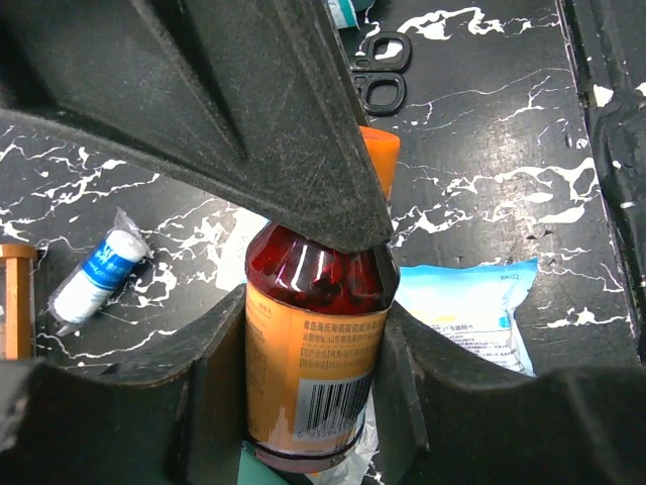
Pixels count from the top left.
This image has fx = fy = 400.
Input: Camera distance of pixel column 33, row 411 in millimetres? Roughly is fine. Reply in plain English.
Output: About 37 mm from the camera.
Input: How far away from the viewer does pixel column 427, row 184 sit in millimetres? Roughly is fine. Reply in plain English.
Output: Its depth is about 273 mm.
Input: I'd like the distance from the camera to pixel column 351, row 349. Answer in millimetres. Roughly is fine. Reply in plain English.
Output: Depth: 102 mm.
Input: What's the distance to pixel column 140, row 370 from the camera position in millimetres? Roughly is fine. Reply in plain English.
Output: Around 71 mm.
